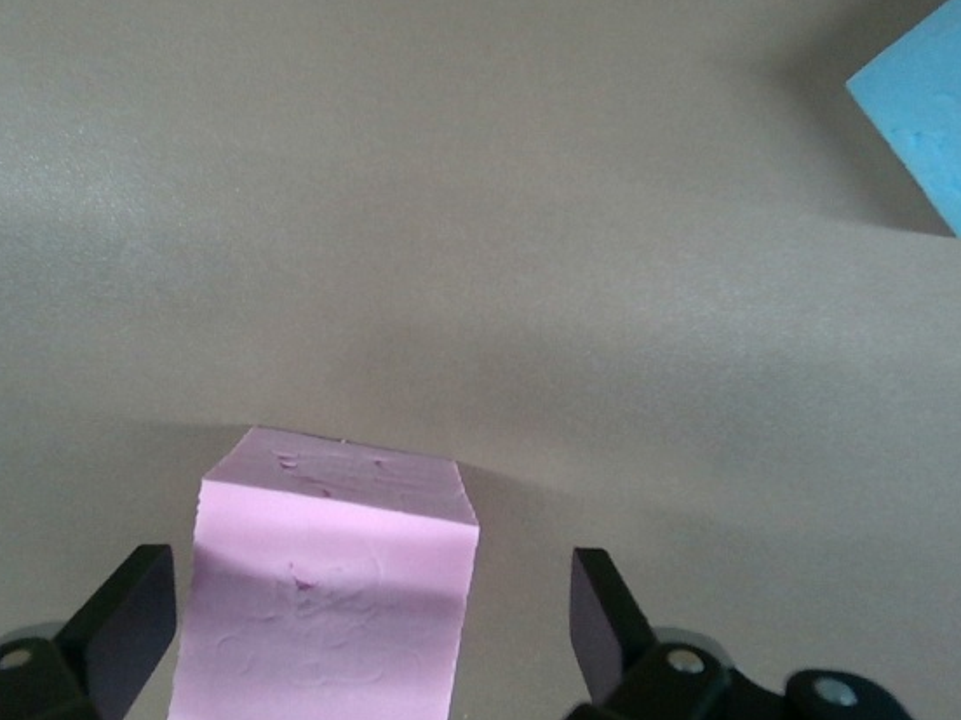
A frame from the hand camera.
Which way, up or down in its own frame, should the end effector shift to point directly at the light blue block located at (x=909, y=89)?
Up
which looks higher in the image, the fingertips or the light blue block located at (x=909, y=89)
The light blue block located at (x=909, y=89)
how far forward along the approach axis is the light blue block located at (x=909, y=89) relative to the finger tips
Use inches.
About 1.3 inches
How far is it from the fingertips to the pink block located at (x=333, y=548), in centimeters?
About 2.3 centimeters
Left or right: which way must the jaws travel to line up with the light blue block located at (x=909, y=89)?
Right
